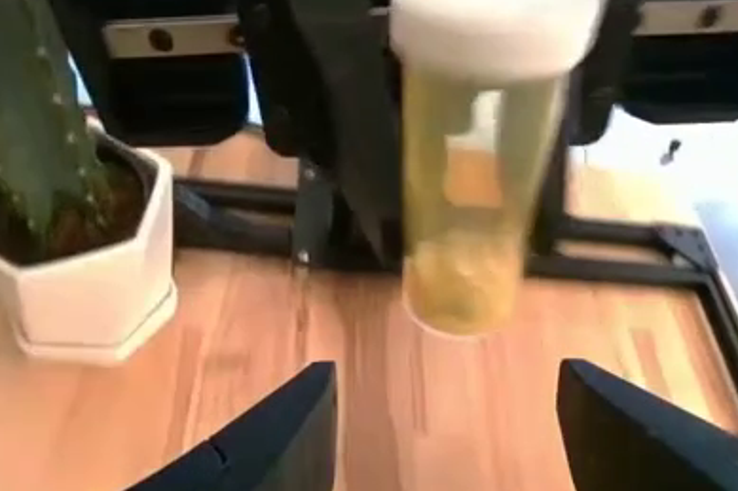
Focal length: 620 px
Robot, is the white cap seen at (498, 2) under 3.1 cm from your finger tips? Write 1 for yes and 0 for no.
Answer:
0
